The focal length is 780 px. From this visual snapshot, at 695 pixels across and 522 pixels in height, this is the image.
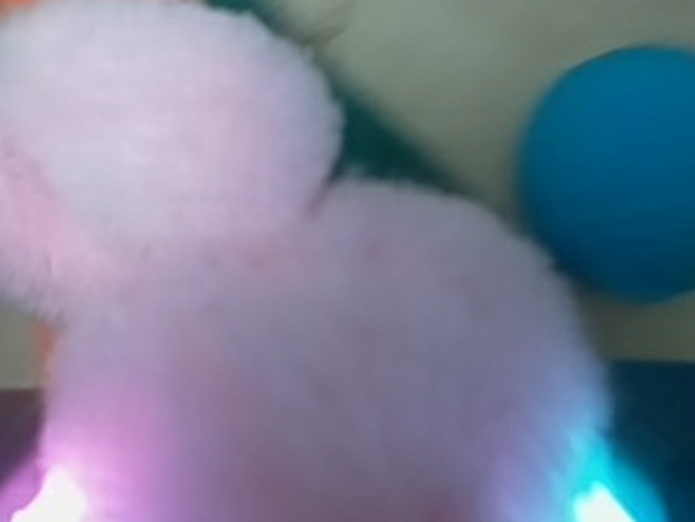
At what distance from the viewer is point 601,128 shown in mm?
115

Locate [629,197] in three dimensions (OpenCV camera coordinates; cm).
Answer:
(4.1, -0.9, 11.6)

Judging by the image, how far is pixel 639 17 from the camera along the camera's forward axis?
14.2cm

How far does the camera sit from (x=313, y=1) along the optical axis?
0.448 ft

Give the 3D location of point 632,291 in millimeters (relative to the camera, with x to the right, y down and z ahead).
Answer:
(42, 5, 120)

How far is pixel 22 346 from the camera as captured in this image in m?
0.129

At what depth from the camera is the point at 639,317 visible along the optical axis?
0.478ft

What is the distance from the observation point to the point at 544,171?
0.120m

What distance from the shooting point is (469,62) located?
0.141 m

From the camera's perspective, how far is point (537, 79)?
14.2 cm

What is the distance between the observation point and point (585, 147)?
0.116 metres

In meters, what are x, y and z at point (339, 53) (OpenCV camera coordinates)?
(-0.001, -0.037, 0.138)
